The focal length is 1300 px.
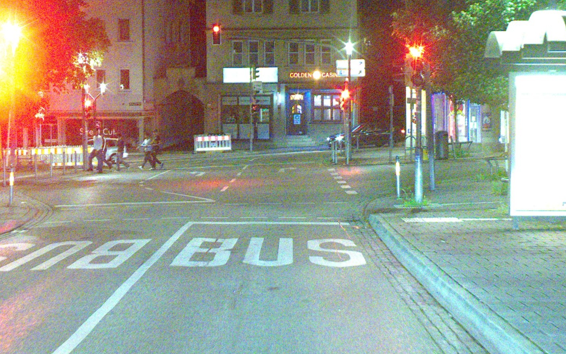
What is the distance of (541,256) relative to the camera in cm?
1453

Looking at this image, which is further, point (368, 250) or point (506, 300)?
point (368, 250)

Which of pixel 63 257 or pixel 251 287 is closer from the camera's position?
pixel 251 287

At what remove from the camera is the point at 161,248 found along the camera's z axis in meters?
17.2

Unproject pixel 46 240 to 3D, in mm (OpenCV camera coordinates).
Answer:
(-3445, 914, 18912)

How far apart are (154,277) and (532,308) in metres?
4.79

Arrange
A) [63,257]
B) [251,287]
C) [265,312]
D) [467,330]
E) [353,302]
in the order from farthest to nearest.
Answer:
[63,257], [251,287], [353,302], [265,312], [467,330]

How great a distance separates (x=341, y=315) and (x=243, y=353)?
2236 millimetres

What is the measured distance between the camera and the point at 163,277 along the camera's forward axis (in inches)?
538

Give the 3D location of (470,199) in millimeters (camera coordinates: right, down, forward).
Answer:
(3822, 452, 26539)

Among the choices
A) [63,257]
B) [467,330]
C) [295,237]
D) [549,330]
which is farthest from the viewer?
[295,237]

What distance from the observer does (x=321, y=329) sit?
10369 mm

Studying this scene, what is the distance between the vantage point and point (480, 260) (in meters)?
14.1

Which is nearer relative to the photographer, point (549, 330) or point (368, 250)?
point (549, 330)

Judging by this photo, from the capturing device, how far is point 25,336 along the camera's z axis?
997cm

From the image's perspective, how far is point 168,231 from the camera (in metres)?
20.0

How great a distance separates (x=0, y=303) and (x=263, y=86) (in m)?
66.3

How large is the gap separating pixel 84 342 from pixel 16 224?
41.6ft

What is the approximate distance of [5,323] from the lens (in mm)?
10748

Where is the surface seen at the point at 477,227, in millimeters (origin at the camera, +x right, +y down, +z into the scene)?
(2838, 727, 18983)

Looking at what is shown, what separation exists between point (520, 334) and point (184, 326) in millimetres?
2862

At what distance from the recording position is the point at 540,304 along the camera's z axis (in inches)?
413

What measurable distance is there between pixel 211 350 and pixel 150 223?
42.3 feet
